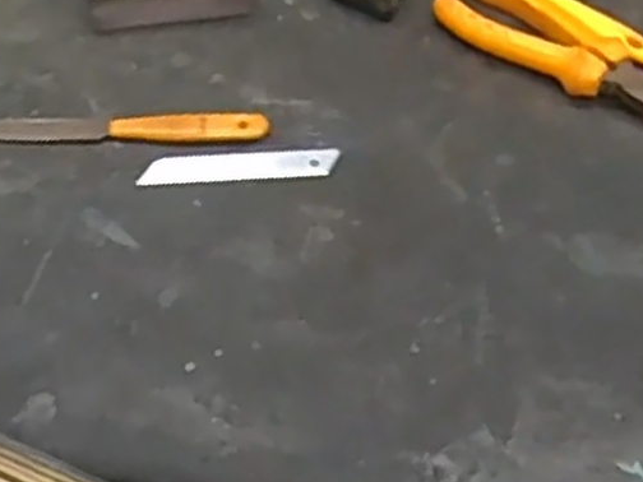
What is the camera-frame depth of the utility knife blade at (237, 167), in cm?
54.3
